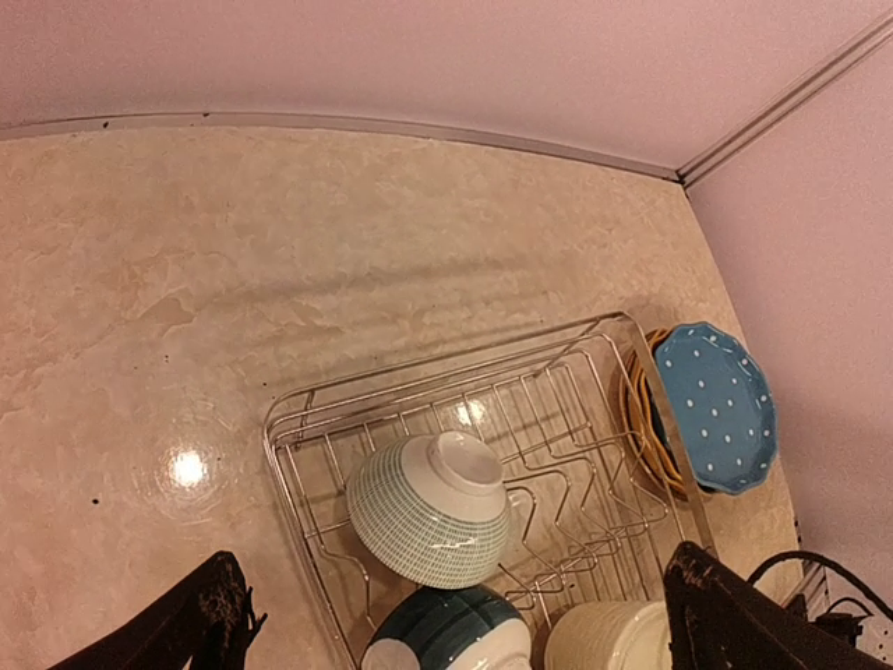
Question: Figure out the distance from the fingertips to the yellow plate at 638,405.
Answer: 0.406m

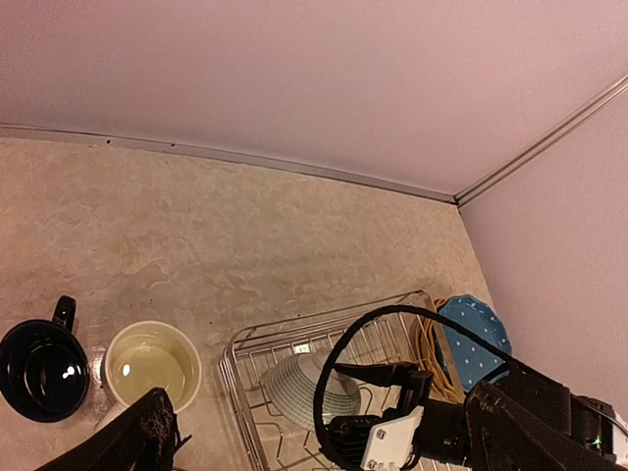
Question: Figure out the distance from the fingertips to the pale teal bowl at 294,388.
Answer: 0.249m

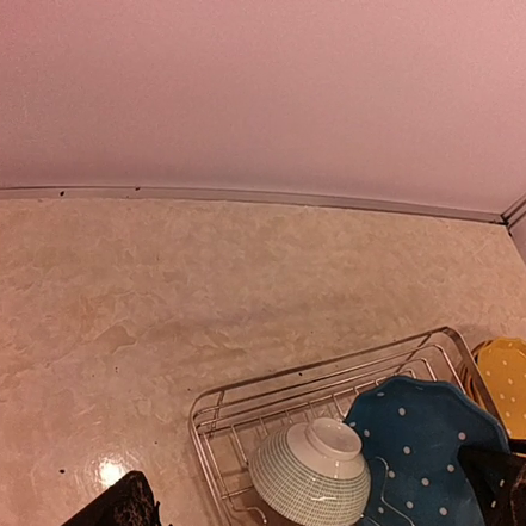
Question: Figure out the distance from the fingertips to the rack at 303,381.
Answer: 0.379m

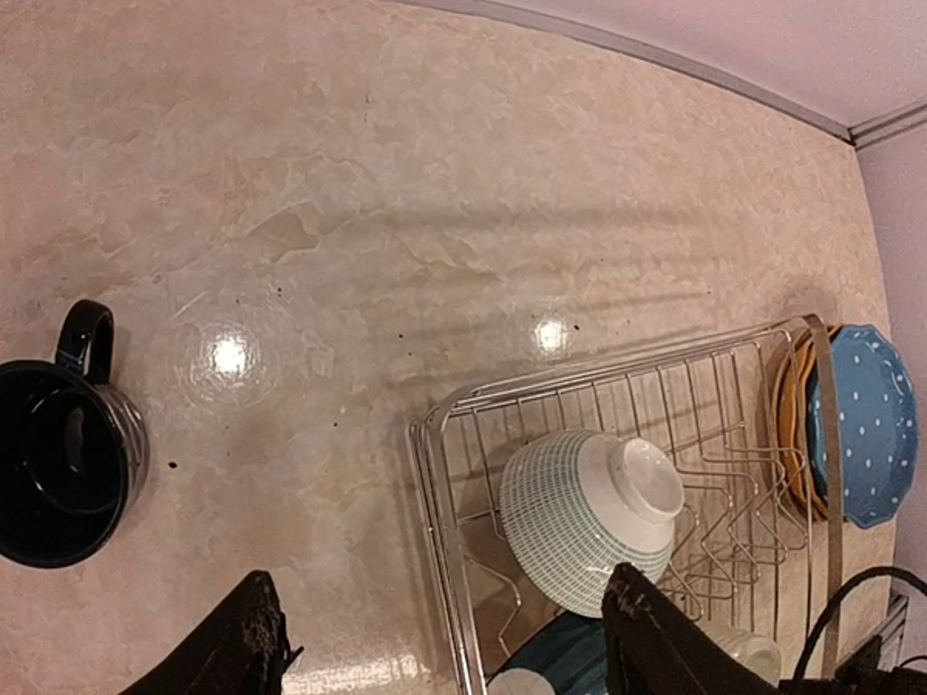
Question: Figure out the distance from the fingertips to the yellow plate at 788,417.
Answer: 0.434m

